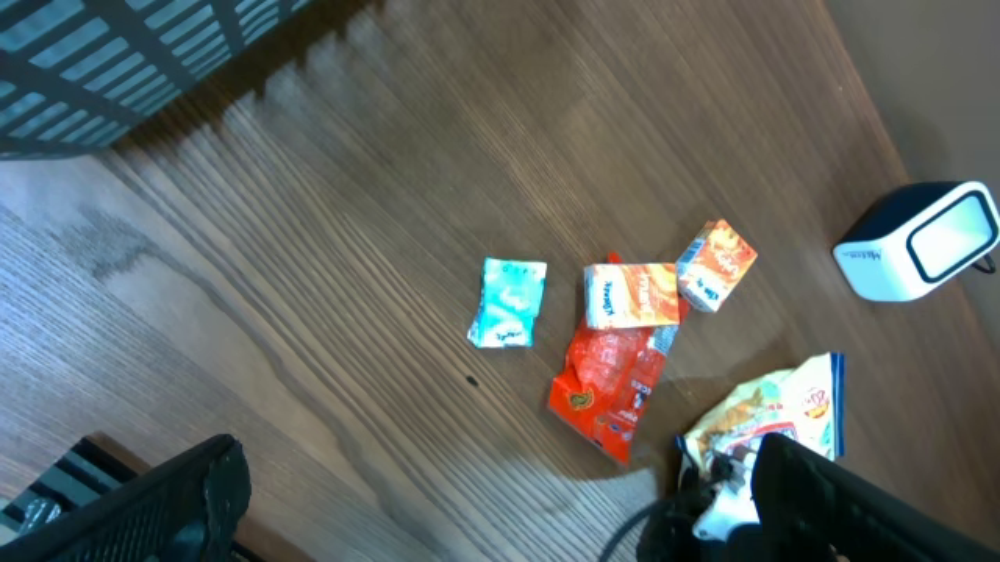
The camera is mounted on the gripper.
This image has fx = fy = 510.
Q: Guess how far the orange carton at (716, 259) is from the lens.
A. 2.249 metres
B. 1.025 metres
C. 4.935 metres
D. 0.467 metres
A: D. 0.467 metres
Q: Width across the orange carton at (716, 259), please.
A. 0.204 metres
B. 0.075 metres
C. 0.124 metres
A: B. 0.075 metres
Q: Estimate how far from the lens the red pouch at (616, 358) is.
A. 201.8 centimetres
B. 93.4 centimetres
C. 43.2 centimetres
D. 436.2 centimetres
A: C. 43.2 centimetres
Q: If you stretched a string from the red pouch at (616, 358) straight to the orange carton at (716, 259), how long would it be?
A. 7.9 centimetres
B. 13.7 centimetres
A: B. 13.7 centimetres
